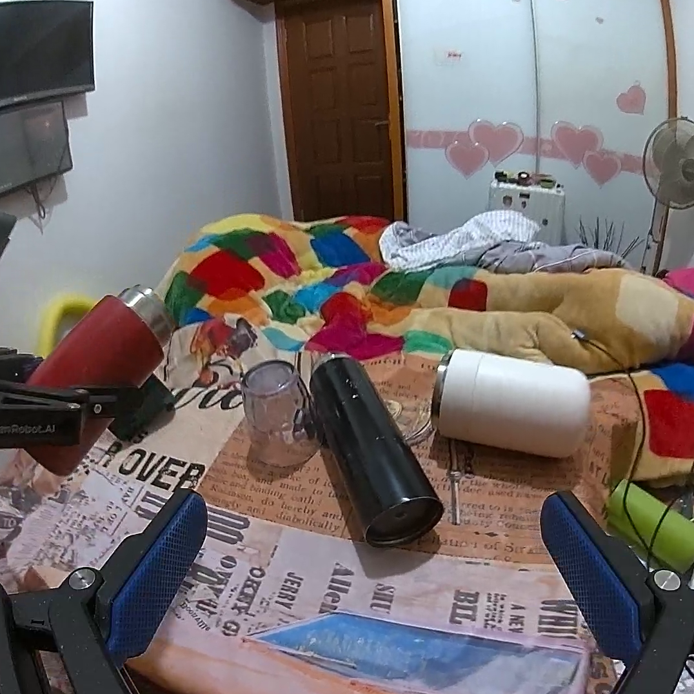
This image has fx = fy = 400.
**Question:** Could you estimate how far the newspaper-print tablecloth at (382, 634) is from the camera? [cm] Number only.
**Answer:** 24.1

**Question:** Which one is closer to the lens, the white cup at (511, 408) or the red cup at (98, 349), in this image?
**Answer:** red cup

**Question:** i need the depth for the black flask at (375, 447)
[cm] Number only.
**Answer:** 30.7

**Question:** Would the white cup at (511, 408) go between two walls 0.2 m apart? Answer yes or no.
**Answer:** yes

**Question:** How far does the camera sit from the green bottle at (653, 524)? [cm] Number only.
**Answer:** 38.9

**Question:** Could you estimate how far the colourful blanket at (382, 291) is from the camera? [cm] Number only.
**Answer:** 85.1

